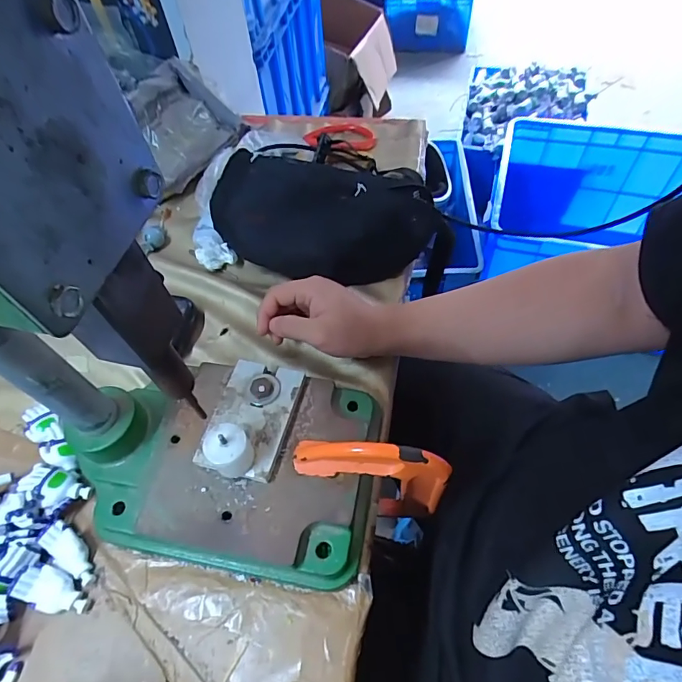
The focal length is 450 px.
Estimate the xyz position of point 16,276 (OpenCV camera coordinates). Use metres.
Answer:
(-0.089, -0.018, 0.124)

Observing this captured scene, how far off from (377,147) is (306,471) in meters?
0.462

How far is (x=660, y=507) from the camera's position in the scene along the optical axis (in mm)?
232

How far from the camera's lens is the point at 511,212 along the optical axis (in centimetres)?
144.6

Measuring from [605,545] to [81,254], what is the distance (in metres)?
0.294

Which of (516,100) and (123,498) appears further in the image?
(516,100)

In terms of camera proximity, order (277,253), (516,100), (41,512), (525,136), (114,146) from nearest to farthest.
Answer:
(114,146) → (41,512) → (277,253) → (525,136) → (516,100)

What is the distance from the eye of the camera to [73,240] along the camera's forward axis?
0.458ft

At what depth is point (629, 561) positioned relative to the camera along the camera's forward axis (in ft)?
0.823

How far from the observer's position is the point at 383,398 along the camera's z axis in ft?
1.392

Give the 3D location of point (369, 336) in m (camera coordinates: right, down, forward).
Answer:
(0.025, -0.004, 0.400)

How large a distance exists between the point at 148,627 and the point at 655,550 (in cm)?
33.9

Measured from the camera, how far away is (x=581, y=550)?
26.1 cm

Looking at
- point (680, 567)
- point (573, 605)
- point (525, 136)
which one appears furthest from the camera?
point (525, 136)

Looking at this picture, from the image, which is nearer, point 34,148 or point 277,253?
point 34,148

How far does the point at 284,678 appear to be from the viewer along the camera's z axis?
12.36 inches

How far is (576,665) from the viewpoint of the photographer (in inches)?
9.56

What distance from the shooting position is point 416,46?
2276 millimetres

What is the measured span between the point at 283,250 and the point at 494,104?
1359mm

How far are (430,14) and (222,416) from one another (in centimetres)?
262.5

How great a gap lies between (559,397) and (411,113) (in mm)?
1903

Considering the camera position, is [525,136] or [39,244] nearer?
[39,244]

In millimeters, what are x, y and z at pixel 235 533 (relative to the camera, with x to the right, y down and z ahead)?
(-77, 142, 333)
